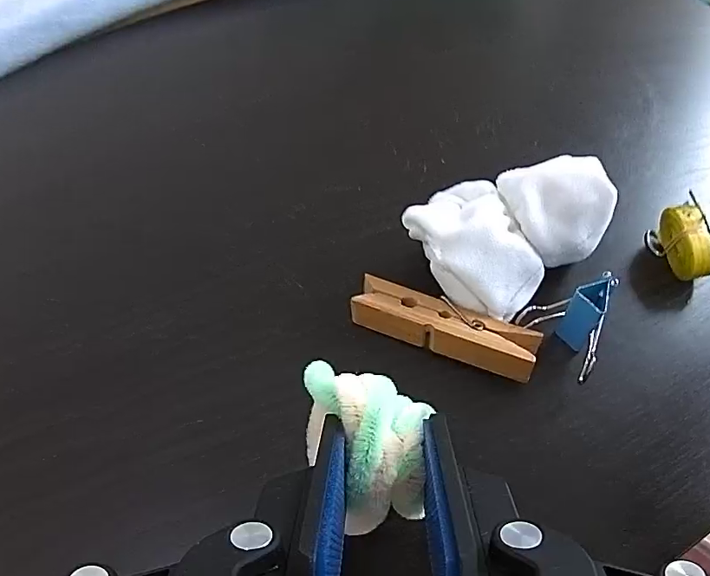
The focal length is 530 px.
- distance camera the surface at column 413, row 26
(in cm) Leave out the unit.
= 28.7
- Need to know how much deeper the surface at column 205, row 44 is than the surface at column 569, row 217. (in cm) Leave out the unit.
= 12.8
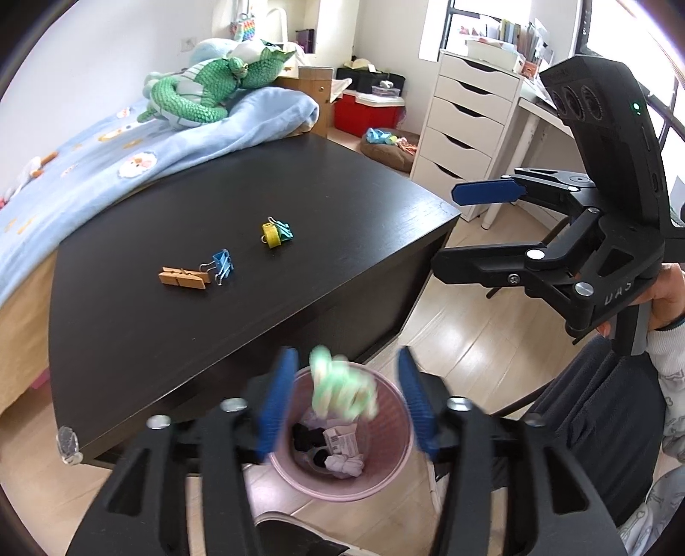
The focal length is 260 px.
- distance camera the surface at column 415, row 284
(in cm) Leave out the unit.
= 47.8
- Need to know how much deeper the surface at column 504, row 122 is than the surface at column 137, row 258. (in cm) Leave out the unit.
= 42.8
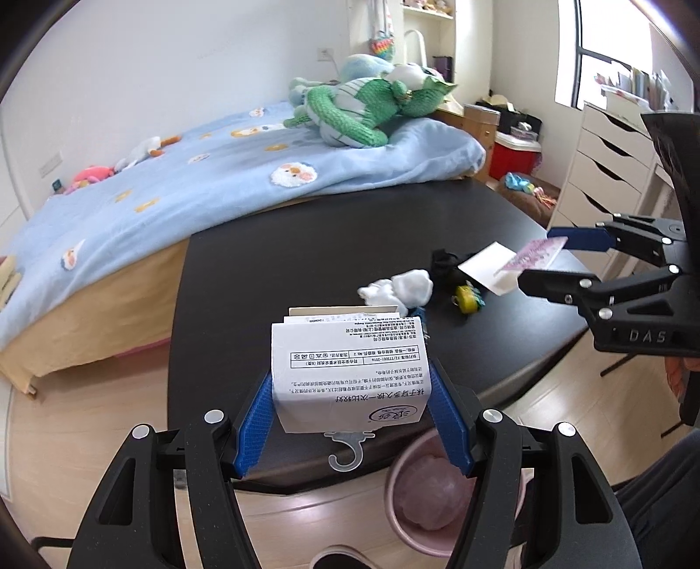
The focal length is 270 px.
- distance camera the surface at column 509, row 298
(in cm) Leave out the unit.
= 27.8
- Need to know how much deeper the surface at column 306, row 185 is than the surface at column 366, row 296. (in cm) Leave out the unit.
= 18.4
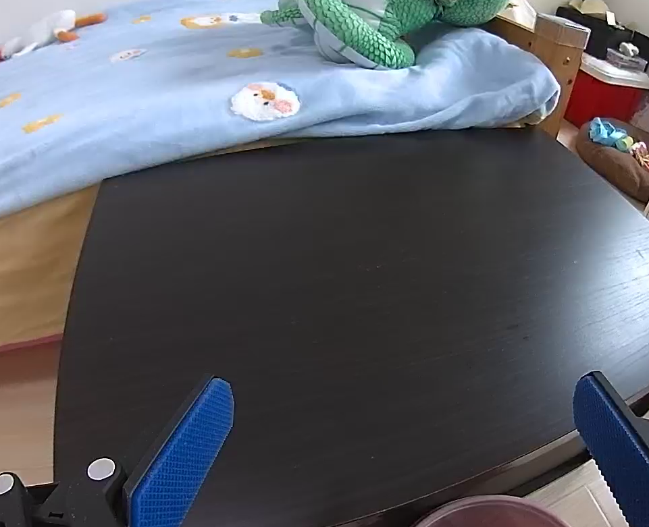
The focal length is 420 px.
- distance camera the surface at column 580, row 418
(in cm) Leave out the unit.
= 9.3
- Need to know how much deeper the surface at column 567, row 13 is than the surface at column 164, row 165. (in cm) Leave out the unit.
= 86.0
